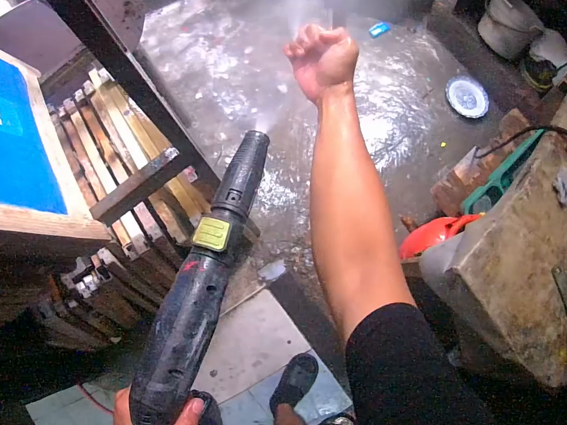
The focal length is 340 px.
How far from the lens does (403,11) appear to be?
4.641ft

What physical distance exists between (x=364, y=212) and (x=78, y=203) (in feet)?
1.405

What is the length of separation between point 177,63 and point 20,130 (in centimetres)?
139.1

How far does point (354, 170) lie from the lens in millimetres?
350

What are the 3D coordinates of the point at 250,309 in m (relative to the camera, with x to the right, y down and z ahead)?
(-0.123, 0.387, 1.319)

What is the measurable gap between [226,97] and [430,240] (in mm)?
1114

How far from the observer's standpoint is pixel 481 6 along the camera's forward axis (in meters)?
1.132

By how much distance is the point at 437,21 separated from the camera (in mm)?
1348

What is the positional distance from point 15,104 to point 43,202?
228 mm

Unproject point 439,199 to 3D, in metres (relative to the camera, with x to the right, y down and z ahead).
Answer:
(0.573, -0.037, 1.162)

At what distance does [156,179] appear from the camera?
53.1cm

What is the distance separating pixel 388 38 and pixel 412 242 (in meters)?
1.047

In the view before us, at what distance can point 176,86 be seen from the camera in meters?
1.608

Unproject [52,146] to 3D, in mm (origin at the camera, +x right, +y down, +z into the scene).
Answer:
(-394, -110, 483)

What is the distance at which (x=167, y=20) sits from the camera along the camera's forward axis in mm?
1774

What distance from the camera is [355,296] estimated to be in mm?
294

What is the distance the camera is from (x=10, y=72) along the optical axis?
47.4cm
